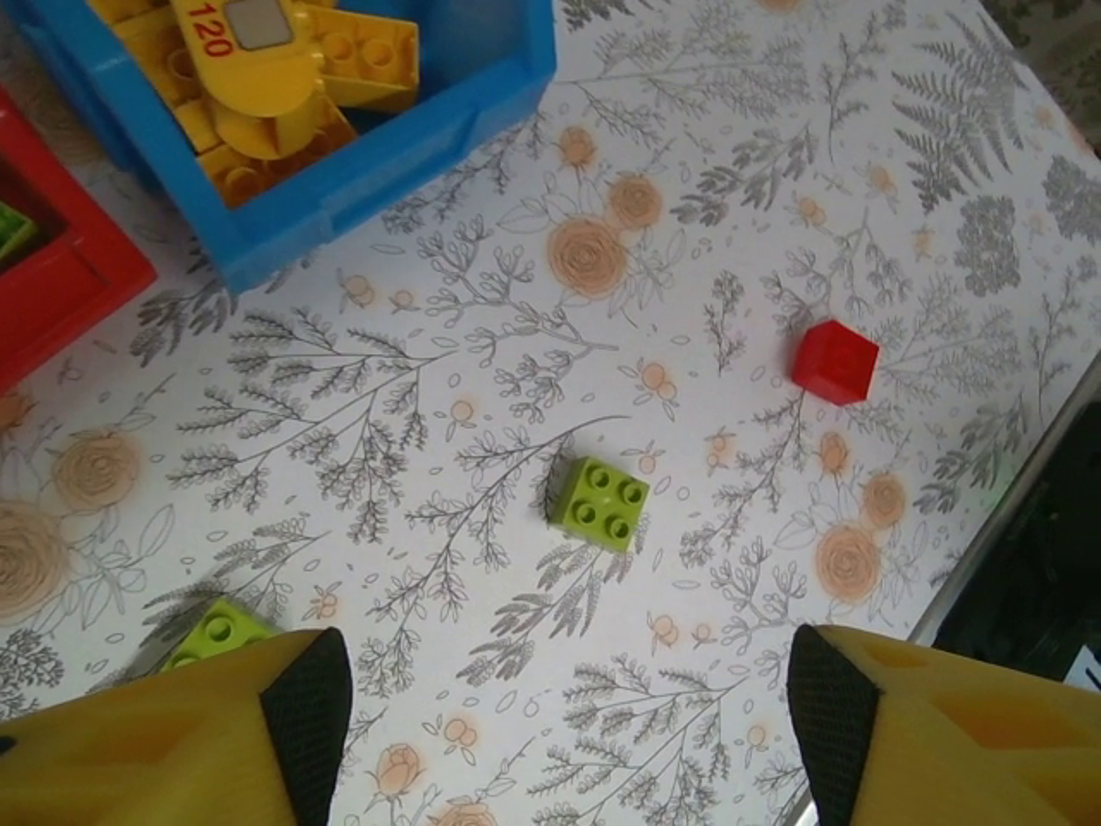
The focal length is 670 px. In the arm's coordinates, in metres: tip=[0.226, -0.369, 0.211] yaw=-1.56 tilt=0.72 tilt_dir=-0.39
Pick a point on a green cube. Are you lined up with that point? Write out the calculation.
Green cube: pixel (602, 499)
Spot straight below the gripper: (416, 590)
Gap right in the picture: about 0.074 m
Gap up in the picture: about 0.035 m
Picture right, in the arm's axes = (cos(yaw), sin(yaw)) = (cos(-1.56), sin(-1.56)) = (0.011, -1.000)
Picture up, in the arm's axes = (-sin(yaw), cos(yaw)) = (1.000, 0.011)
Move = gap right * picture right + gap up * picture up = 0.074 * (0.011, -1.000) + 0.035 * (1.000, 0.011) = (0.036, -0.074) m
Goal = tip + move = (0.226, -0.369) + (0.036, -0.074) = (0.262, -0.443) m
Distance to move = sqrt(0.036^2 + (-0.074)^2) = 0.082 m
Lined up (within 0.02 m)? 0.082 >= 0.02, so no
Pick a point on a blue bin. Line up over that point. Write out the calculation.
Blue bin: pixel (487, 50)
Spot straight below the gripper: (416, 590)
Gap right in the picture: about 0.017 m
Gap up in the picture: about 0.217 m
Picture right, in the arm's axes = (cos(yaw), sin(yaw)) = (cos(-1.56), sin(-1.56)) = (0.011, -1.000)
Picture up, in the arm's axes = (-sin(yaw), cos(yaw)) = (1.000, 0.011)
Move = gap right * picture right + gap up * picture up = 0.017 * (0.011, -1.000) + 0.217 * (1.000, 0.011) = (0.217, -0.015) m
Goal = tip + move = (0.226, -0.369) + (0.217, -0.015) = (0.443, -0.384) m
Distance to move = sqrt(0.217^2 + (-0.015)^2) = 0.218 m
Lined up to begin with (within 0.02 m)? 0.218 >= 0.02, so no
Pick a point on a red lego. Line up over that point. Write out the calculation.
Red lego: pixel (835, 360)
Spot straight below the gripper: (416, 590)
Gap right in the picture: about 0.195 m
Gap up in the picture: about 0.103 m
Picture right, in the arm's axes = (cos(yaw), sin(yaw)) = (cos(-1.56), sin(-1.56)) = (0.011, -1.000)
Picture up, in the arm's axes = (-sin(yaw), cos(yaw)) = (1.000, 0.011)
Move = gap right * picture right + gap up * picture up = 0.195 * (0.011, -1.000) + 0.103 * (1.000, 0.011) = (0.105, -0.194) m
Goal = tip + move = (0.226, -0.369) + (0.105, -0.194) = (0.331, -0.563) m
Distance to move = sqrt(0.105^2 + (-0.194)^2) = 0.221 m
Lined up to begin with (within 0.02 m)? 0.221 >= 0.02, so no
